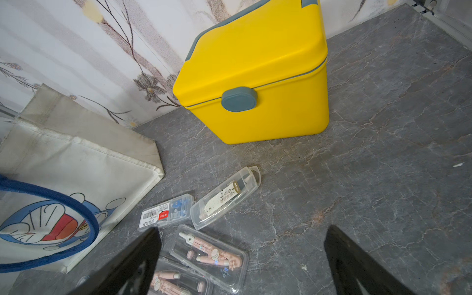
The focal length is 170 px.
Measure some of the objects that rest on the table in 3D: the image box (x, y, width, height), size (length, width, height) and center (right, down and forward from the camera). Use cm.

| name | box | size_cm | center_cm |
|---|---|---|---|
| clear plastic tray | [190, 166, 71, 64] | [14.1, 4.4, 1.9] | [-1.9, 8.1, 28.7] |

